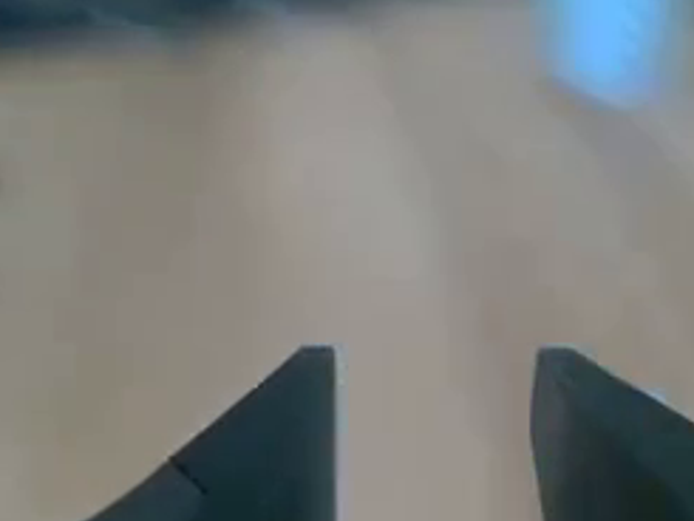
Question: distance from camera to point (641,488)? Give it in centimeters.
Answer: 7.7 cm

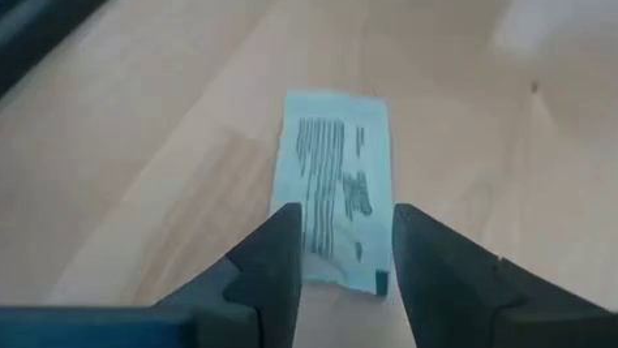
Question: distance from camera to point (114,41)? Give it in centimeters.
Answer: 14.0 cm

